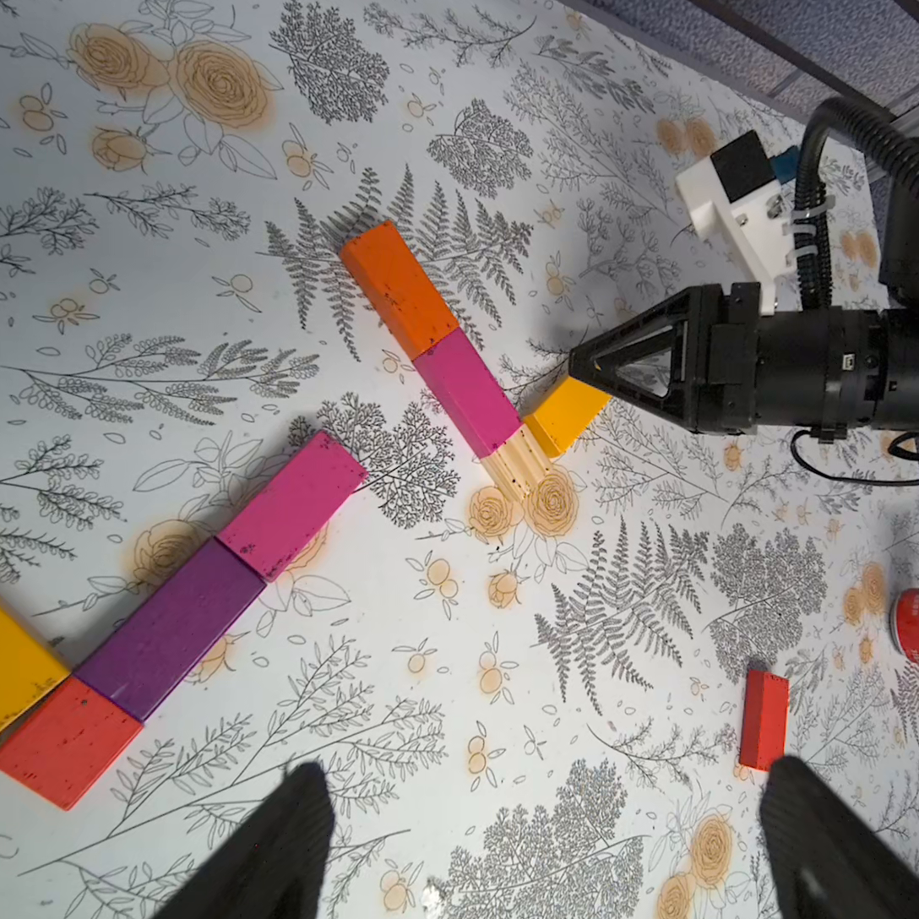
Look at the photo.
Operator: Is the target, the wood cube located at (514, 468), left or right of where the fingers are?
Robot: Going by the photo, left.
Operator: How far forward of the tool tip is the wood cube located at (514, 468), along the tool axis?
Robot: About 214 mm.
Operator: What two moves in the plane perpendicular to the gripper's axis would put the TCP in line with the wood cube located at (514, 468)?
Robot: Move the gripper 14 mm to the left and 55 mm down.
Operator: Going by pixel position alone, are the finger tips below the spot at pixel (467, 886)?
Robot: No.
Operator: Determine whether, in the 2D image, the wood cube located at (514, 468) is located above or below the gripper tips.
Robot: In the 2D image, the wood cube located at (514, 468) is above the gripper tips.
